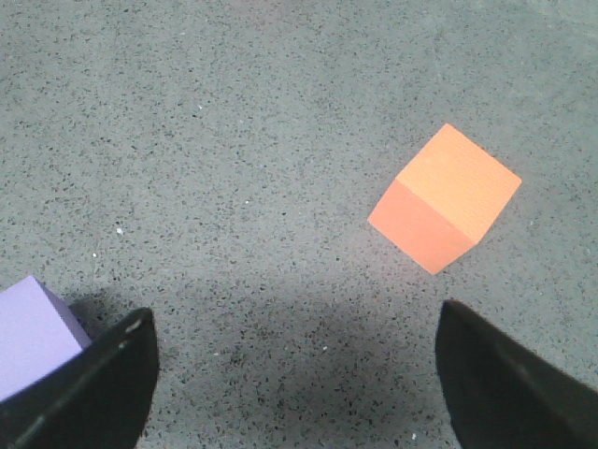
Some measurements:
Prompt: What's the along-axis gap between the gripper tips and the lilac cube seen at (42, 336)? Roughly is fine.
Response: about 8 cm

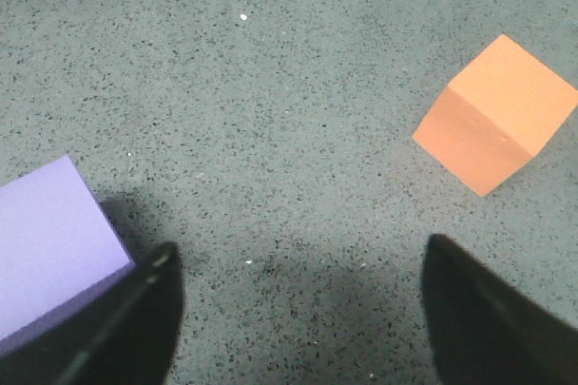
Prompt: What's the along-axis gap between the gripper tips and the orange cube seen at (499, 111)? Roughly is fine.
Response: about 15 cm

